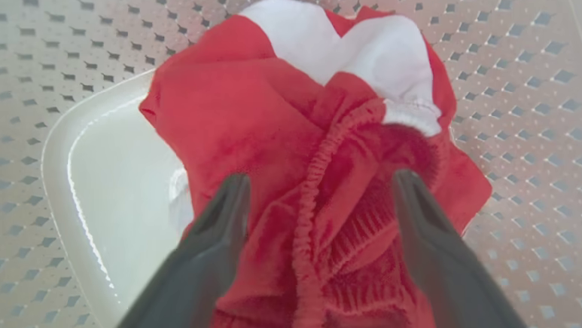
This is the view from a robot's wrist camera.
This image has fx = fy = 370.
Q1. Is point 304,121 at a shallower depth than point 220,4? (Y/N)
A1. Y

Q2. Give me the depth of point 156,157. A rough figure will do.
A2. 25 cm

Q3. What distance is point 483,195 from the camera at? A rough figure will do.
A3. 23 cm

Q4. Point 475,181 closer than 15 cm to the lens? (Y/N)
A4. N

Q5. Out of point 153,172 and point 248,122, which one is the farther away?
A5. point 153,172

